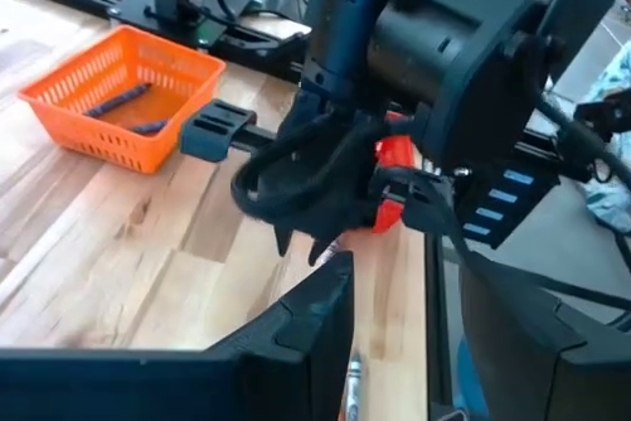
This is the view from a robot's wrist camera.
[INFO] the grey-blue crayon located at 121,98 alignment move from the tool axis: 27.0 centimetres left, 1.2 centimetres up
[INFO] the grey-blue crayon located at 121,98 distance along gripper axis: 32.8 centimetres
